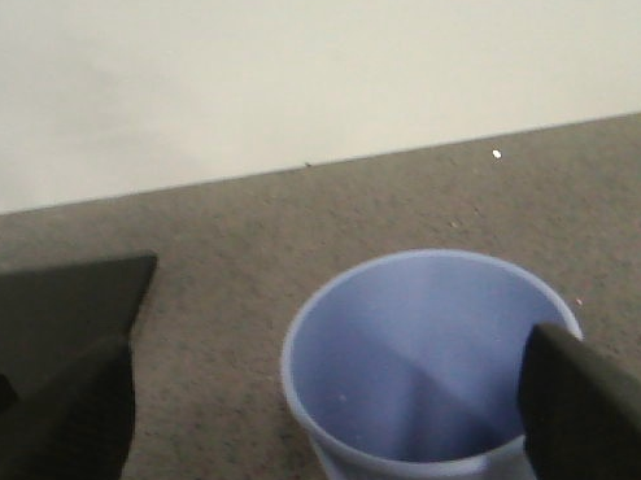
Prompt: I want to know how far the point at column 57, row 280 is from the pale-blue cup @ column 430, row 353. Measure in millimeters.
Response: 304

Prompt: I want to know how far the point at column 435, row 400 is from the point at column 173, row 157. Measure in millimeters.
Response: 359

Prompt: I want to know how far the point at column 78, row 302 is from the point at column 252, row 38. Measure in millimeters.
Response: 224

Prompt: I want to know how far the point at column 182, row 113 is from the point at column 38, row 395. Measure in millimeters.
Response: 434

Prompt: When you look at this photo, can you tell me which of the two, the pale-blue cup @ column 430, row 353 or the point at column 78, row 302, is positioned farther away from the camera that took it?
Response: point at column 78, row 302

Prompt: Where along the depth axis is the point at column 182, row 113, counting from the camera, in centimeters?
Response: 50.2

